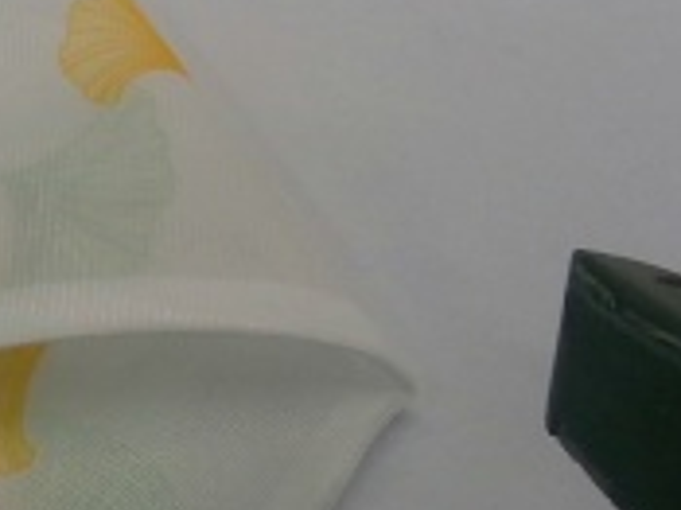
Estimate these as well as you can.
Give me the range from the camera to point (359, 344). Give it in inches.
6.5

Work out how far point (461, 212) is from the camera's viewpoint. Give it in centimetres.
18.8

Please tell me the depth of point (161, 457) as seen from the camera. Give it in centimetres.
14.8

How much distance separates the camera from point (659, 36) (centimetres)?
22.7

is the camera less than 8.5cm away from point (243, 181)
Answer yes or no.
no

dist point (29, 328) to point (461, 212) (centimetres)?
9.3

